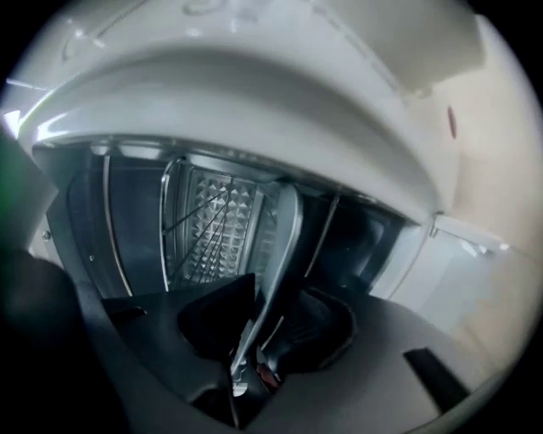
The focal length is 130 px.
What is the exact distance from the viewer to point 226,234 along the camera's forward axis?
276 mm

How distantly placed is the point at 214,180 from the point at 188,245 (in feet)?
0.544

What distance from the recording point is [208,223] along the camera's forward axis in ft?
0.873

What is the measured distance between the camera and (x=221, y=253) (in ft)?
0.941

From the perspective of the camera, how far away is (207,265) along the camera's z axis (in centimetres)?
29.2

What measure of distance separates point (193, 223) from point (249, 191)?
0.479 ft

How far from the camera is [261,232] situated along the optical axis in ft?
0.914

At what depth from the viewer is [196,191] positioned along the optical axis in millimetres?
245

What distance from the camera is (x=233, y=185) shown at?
252 millimetres

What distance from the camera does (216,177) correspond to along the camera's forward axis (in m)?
0.245

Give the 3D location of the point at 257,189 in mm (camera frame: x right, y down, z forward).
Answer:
(-25, -51, 256)

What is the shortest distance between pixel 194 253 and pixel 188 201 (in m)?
0.130

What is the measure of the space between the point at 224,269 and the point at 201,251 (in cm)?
7.2

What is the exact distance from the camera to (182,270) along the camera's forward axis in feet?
0.934

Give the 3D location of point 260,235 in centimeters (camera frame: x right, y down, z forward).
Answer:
(-2.2, 4.6, 28.0)

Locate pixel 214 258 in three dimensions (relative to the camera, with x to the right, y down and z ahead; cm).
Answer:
(-13.6, 10.6, 28.8)
